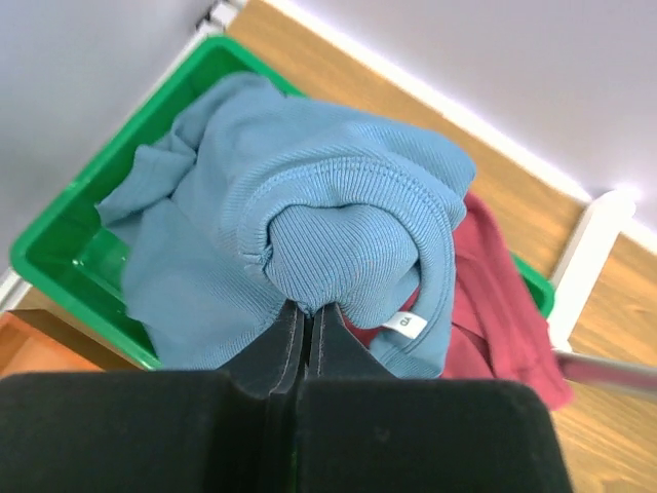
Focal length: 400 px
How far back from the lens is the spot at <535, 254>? about 41.1 cm
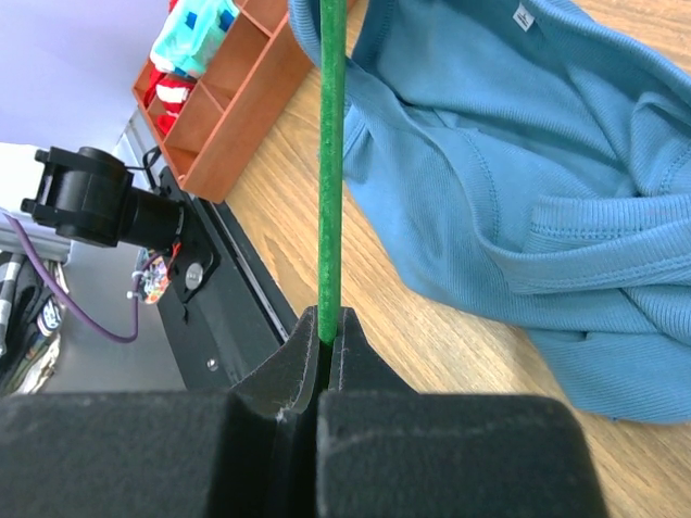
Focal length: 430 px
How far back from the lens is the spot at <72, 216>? about 38.4 cm
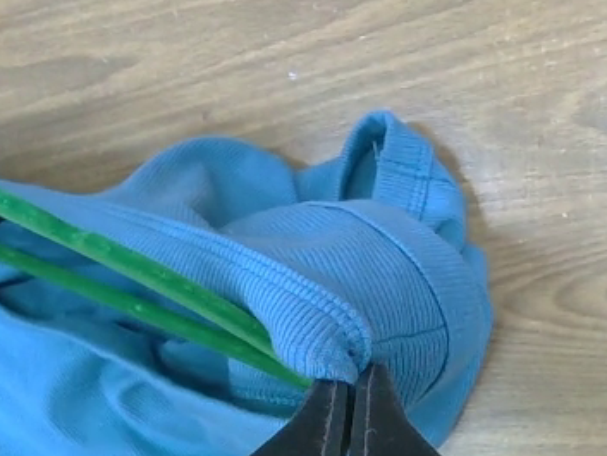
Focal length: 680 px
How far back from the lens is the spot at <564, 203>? about 25.2 cm
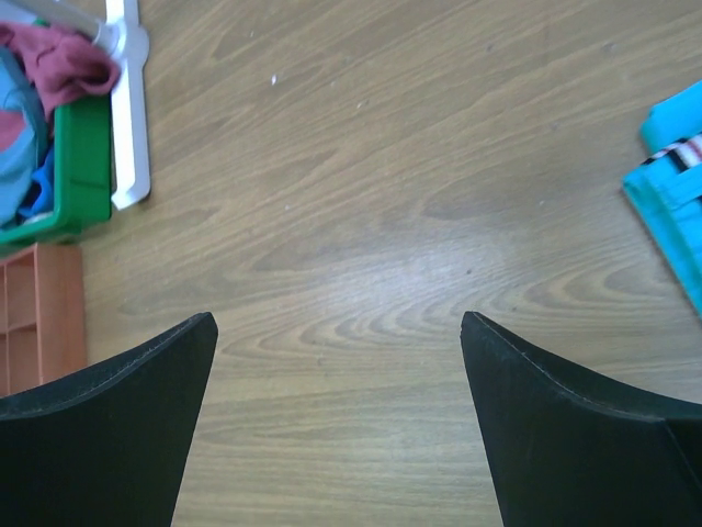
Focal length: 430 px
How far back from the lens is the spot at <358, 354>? about 31.3 cm
